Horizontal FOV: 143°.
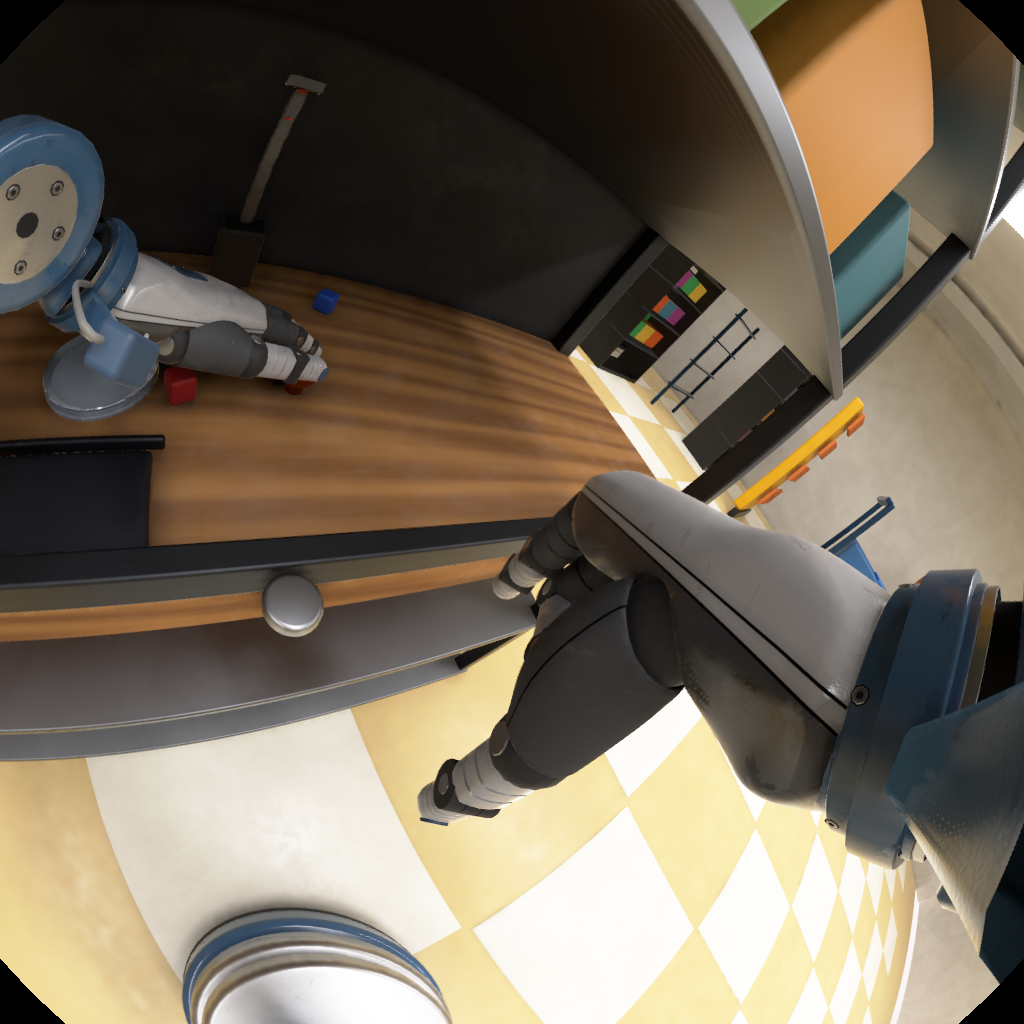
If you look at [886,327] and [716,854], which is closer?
[886,327]

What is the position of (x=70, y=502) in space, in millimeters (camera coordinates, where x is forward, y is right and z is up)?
(149, -278, 6)

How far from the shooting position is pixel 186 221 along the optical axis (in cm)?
32.0

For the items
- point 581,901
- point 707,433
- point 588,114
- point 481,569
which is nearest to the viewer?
point 588,114

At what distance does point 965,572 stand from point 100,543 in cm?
35.2

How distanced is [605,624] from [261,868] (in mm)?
1129

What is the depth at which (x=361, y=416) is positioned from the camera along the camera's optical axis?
15.20 inches

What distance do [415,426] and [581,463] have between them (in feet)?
0.880

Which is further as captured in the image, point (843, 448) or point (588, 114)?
point (843, 448)

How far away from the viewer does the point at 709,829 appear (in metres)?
1.366

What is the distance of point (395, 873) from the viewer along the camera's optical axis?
2.445 ft

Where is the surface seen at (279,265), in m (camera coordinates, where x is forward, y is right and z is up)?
(0.460, -0.343, 0.364)

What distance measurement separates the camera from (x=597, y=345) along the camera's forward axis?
4.257 meters

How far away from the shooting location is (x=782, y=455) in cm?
502.6

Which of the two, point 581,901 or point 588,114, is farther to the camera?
point 581,901

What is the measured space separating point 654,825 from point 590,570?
1.717 m

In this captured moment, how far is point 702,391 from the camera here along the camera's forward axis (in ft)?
19.268

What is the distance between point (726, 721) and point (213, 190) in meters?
0.672

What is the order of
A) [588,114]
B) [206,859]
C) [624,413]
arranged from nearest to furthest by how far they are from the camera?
[588,114] → [206,859] → [624,413]

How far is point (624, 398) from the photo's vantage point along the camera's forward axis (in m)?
4.160

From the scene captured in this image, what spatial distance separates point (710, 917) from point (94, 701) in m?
2.258

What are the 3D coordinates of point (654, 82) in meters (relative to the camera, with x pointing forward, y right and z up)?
(0.106, 0.066, 0.200)

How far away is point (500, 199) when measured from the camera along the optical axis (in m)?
0.524
